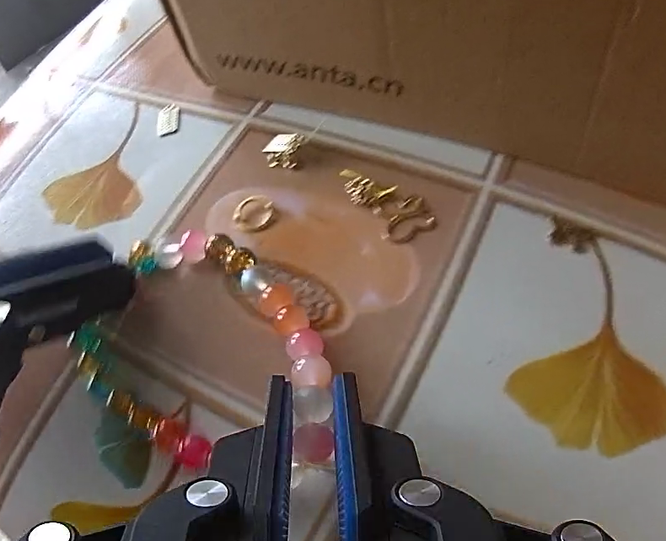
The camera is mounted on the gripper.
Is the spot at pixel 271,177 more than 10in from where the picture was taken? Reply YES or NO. NO
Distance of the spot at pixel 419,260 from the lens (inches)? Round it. Looks like 6in.
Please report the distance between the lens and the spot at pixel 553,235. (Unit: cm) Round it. Roughly 16cm from the viewpoint.
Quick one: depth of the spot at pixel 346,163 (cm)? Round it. 19cm.
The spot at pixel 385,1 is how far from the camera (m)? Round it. About 0.14m.
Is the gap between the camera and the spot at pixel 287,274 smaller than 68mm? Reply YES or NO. NO
